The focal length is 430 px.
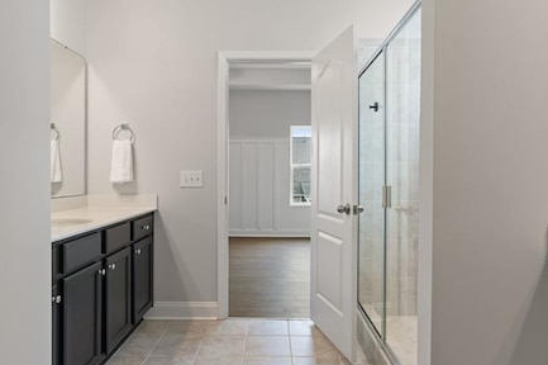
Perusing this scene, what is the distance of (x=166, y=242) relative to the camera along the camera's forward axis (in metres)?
3.34

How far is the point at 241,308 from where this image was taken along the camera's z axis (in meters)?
3.61

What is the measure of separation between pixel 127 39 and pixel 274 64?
115 centimetres

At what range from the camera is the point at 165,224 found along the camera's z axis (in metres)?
3.34

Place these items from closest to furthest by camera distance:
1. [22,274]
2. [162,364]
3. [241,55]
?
[22,274] < [162,364] < [241,55]

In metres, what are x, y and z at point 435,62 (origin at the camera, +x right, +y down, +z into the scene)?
(0.53, -0.39, 1.40)

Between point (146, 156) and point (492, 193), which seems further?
point (146, 156)

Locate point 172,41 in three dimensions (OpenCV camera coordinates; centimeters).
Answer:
(-78, -109, 330)

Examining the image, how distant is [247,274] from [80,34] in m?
2.96

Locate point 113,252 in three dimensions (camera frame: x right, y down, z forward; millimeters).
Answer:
(-900, 392, 2412)

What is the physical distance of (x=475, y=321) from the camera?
1427mm

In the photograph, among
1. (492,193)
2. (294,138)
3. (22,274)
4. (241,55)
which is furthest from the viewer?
(294,138)

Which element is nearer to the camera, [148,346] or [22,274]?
[22,274]

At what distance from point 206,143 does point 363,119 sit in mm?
1197

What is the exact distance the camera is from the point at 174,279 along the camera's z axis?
334 centimetres

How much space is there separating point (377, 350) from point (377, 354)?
22 mm

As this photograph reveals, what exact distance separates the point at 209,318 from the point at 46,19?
2.57m

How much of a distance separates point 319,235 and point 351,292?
1.96ft

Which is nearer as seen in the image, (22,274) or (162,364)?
(22,274)

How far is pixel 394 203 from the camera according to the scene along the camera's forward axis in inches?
106

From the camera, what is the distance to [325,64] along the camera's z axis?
2.92 m

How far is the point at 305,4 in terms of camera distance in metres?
3.29

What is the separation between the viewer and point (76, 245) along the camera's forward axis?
1.94 metres
